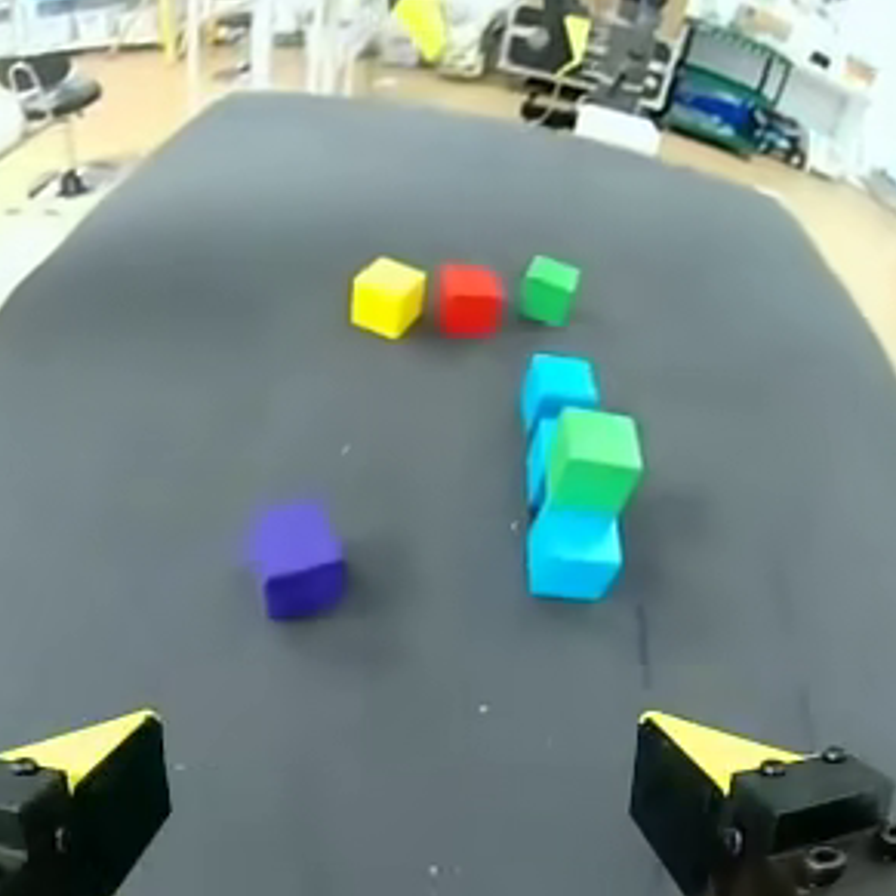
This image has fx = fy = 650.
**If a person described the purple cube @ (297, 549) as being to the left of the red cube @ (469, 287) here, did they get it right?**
yes

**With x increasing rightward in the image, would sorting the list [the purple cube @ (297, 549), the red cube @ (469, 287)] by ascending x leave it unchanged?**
yes

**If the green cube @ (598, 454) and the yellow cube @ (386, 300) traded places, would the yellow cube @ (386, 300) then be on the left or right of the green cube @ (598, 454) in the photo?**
right

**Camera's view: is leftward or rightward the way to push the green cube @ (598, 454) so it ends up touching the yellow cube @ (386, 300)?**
leftward

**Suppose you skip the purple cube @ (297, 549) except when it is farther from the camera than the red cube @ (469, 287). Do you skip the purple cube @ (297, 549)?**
yes

